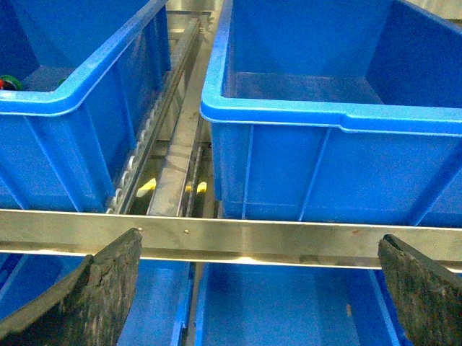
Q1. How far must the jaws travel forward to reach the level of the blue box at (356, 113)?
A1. approximately 0.133 metres

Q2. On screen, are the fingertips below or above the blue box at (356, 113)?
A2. below

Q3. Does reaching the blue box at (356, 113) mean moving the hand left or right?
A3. right

